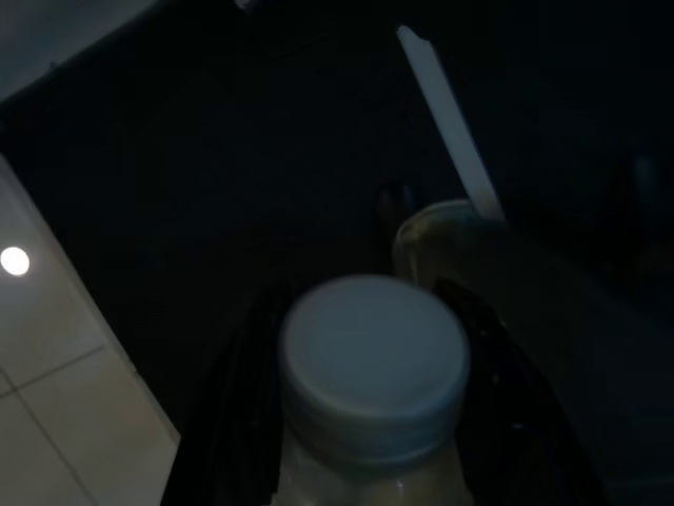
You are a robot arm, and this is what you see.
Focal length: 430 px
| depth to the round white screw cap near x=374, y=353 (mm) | 73 |
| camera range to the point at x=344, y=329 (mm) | 78 |
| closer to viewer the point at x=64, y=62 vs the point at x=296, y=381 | point at x=296, y=381 |
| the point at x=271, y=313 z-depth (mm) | 80 |
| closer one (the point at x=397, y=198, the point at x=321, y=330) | point at x=321, y=330 |
